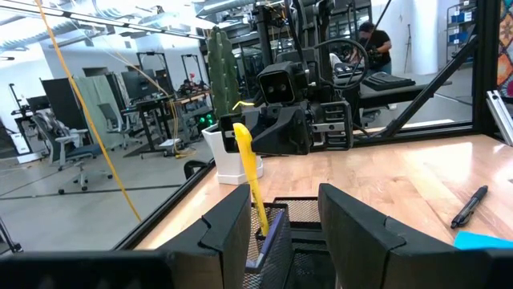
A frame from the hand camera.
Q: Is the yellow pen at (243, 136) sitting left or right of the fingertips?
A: Left
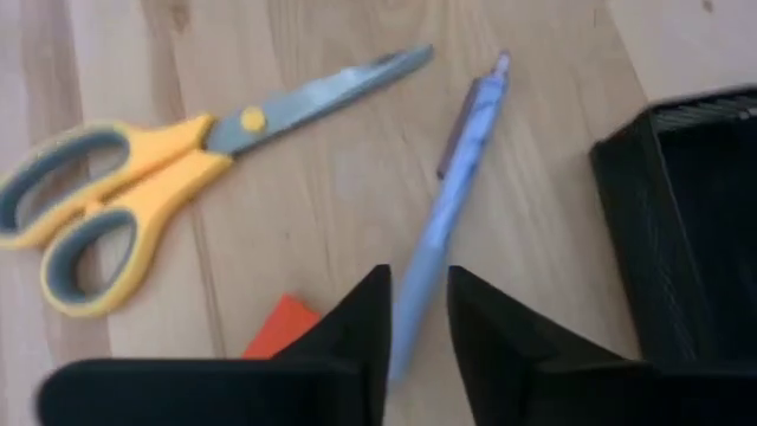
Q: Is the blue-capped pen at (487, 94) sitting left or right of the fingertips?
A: Right
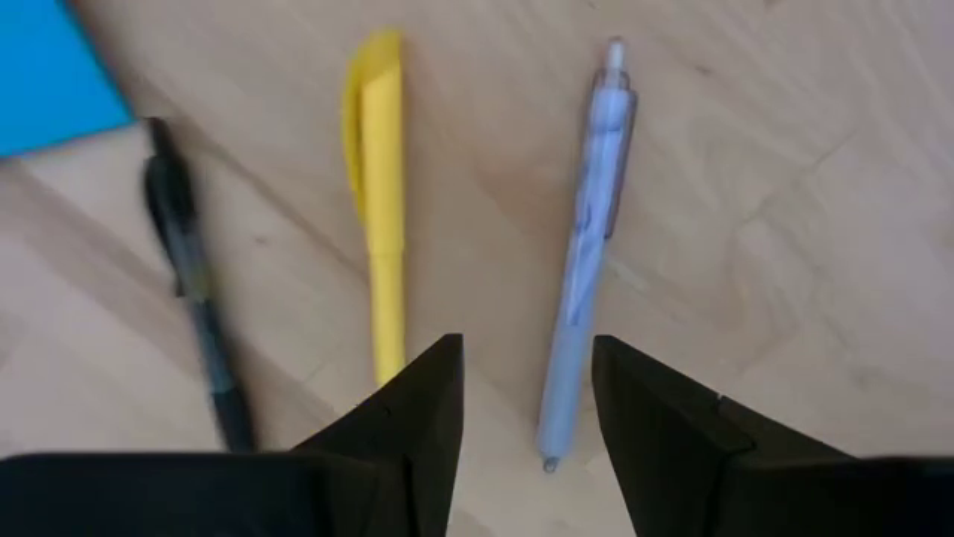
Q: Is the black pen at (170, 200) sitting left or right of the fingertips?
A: Left
